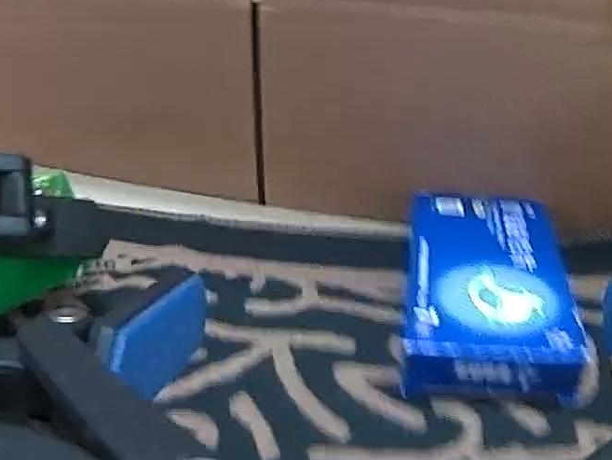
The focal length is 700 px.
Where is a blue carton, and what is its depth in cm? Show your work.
Pixel: (490, 306)
Edges: (407, 294), (573, 302)
Apparent size = sqrt((573 - 407)^2 + (302 - 294)^2) = 166 px
Real size ≈ 5.4 cm
Distance = focal length * real size / apparent size = 700 * 5.4 / 166 = 22.8 cm
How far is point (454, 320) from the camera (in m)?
0.208
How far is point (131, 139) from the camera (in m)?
0.274
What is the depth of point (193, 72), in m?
0.260
